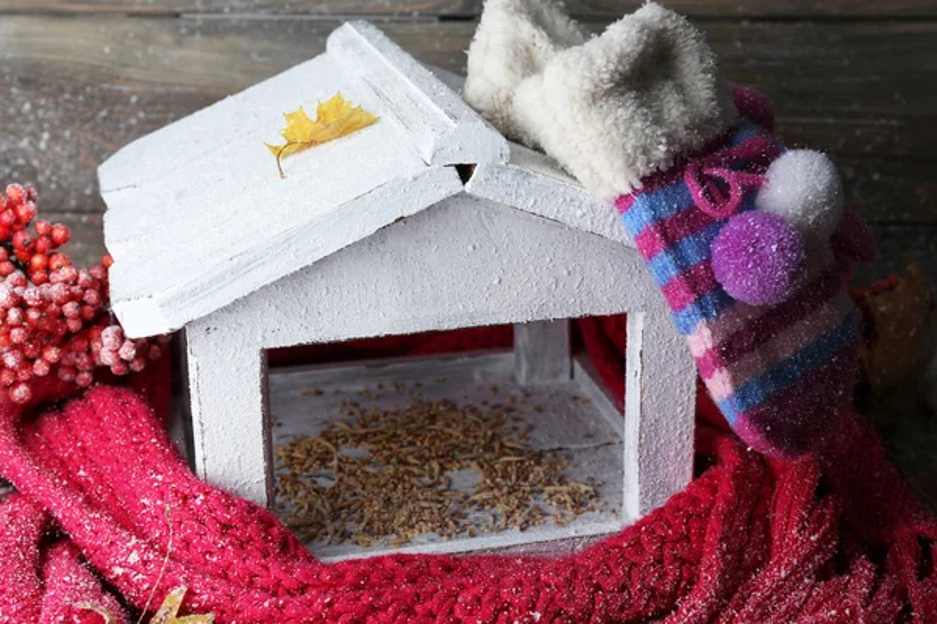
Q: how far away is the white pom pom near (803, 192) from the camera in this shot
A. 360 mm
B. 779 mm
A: B
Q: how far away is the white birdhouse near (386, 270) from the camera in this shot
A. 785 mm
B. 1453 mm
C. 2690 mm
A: A
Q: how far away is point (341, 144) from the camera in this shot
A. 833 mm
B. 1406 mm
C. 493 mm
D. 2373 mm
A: A
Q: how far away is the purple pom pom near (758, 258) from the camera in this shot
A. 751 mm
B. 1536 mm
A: A
